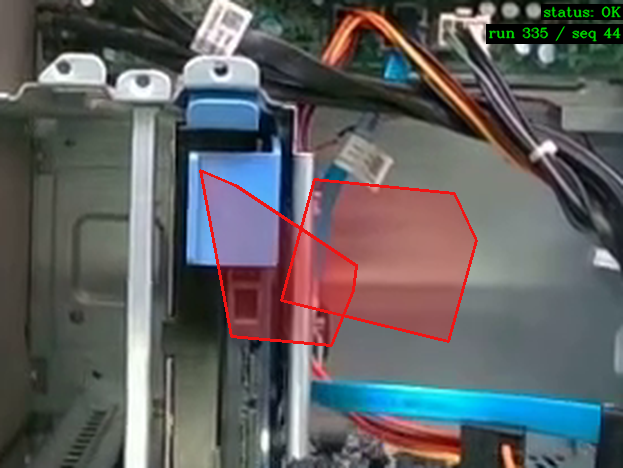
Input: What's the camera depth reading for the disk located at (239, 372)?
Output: 21.4 cm
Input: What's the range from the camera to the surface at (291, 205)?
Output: 21.8 cm
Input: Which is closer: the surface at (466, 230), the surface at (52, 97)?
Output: the surface at (52, 97)
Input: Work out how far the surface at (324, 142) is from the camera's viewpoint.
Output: 31.4 cm
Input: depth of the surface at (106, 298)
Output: 35.9 cm
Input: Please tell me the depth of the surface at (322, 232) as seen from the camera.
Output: 30.5 cm
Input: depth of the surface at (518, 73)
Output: 35.0 cm
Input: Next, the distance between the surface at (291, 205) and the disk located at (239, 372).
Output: 4.1 cm
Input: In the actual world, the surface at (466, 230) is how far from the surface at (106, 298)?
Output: 14.9 cm
